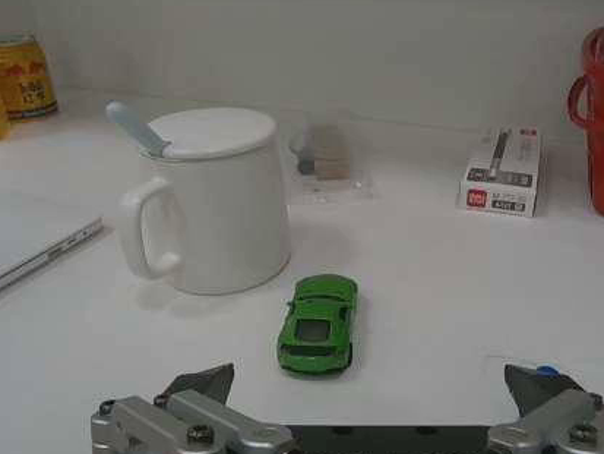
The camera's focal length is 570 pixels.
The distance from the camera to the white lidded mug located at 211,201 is 34cm.
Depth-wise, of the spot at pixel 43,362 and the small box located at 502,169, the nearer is the spot at pixel 43,362.
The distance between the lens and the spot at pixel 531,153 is 48cm.
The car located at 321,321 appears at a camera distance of 30cm.
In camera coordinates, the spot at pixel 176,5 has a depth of 71cm.
